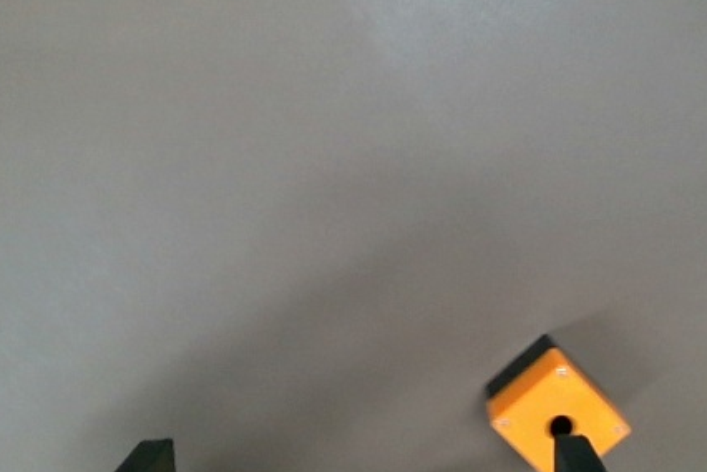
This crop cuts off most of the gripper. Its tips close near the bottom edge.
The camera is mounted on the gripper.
the orange box at (541, 396) left-right offset from the fingertips	11.4 centimeters to the right
fingertip plane to the orange box at (541, 396)	30.1 centimeters
